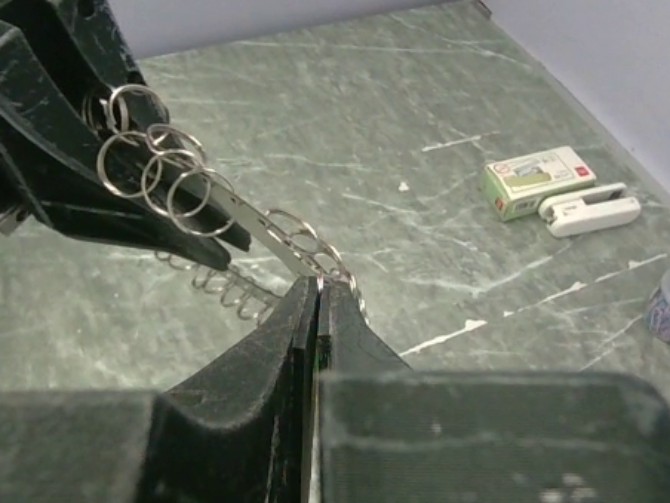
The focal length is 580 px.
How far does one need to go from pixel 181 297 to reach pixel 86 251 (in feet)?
0.37

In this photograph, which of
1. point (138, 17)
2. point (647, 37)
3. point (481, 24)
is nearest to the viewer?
point (647, 37)

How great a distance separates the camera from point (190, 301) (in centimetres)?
55.0

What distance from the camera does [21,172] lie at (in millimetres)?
222

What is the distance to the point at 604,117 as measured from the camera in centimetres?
73.5

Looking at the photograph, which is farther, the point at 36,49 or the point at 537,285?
the point at 537,285

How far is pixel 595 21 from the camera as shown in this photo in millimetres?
697

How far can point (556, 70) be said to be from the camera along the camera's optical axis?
2.585ft

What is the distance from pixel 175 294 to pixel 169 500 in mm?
539

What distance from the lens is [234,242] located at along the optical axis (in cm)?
25.5

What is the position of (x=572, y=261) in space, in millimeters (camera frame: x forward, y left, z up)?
(597, -245, -11)

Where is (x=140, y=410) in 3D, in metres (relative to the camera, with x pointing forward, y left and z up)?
(0.034, 0.011, -0.009)

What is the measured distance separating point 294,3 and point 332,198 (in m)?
0.35

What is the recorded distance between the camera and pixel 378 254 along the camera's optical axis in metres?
0.59

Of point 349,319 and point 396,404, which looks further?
point 349,319

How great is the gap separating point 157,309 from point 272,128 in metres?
0.27

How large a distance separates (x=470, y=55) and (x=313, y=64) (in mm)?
222

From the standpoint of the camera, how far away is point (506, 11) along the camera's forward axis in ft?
2.78

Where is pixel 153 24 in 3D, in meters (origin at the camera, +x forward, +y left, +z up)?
(0.752, 0.239, 0.298)

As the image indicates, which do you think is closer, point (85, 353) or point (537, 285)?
point (85, 353)

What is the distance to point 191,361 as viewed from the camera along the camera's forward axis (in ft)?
1.69

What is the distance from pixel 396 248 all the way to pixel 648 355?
0.26 meters

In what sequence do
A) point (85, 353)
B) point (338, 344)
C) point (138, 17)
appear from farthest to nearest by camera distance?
point (138, 17) → point (85, 353) → point (338, 344)
